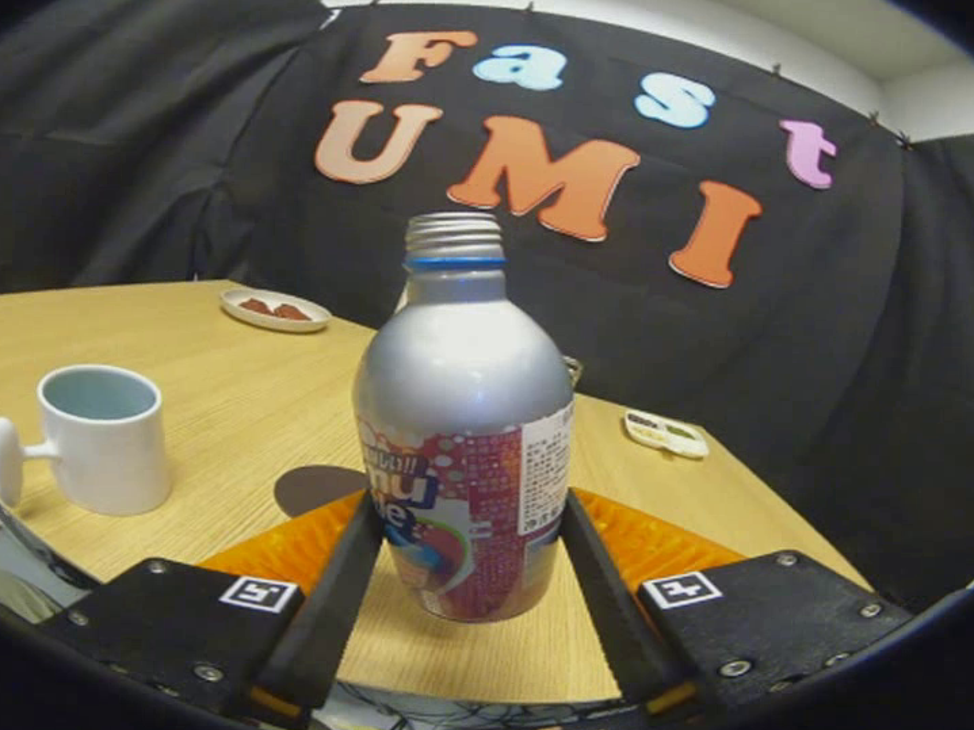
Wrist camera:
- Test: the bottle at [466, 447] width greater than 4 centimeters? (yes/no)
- Yes.
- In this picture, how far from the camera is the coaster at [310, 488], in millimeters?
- 312 millimeters.
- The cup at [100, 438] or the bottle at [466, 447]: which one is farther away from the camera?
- The cup.
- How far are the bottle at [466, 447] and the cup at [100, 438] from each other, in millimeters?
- 189 millimeters.
